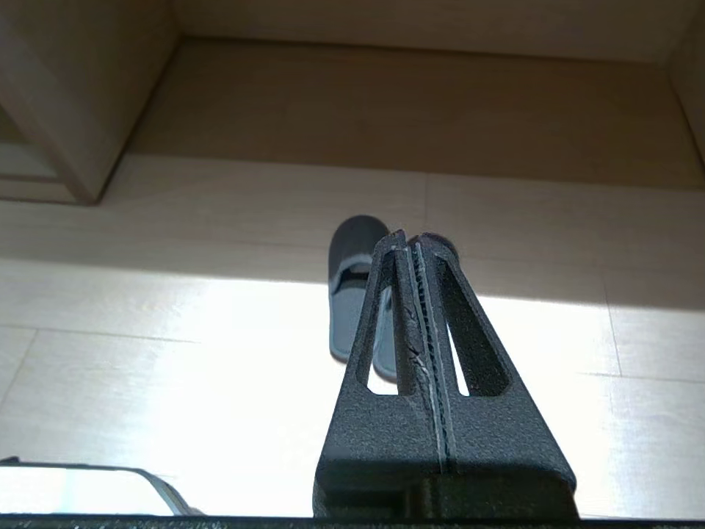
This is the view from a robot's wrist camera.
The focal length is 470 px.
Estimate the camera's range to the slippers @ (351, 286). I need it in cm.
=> 77.3 cm, roughly.
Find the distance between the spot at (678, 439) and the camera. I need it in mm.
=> 646 mm from the camera.
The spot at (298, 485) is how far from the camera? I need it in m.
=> Roughly 0.644 m.
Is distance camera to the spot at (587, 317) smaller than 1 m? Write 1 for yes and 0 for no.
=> 1
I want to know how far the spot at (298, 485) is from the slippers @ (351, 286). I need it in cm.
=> Looks like 30.2 cm.
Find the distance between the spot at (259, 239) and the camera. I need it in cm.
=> Close to 85.6 cm.
